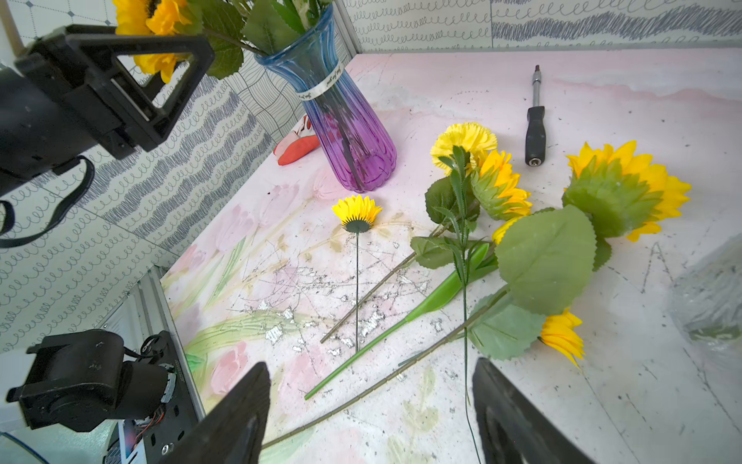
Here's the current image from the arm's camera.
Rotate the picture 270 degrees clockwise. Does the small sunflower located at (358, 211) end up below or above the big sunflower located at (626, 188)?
below
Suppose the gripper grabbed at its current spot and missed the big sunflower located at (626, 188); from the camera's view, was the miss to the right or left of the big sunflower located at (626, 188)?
left
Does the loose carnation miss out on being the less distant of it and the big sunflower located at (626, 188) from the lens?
yes
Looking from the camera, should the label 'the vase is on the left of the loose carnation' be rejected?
no
